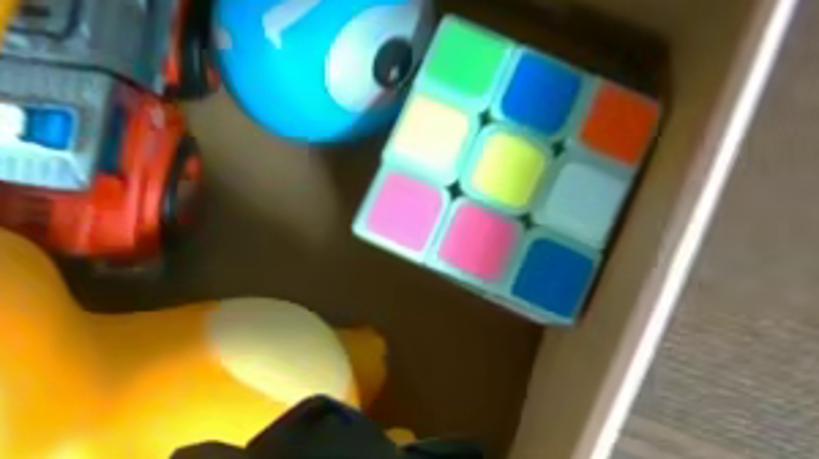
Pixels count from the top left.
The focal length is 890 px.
Q: Please work out how wide the pastel-faced puzzle cube is. Answer in metres. Answer in JSON.
A: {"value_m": 0.055}
Q: I'd like to know the distance between the smooth blue ball @ (323, 15) and the pastel-faced puzzle cube @ (522, 132). Answer in metres. Answer in JSON.
A: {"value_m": 0.053}
Q: Compute the depth of the smooth blue ball in camera coordinates. Answer in metres. Answer in JSON.
A: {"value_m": 0.203}
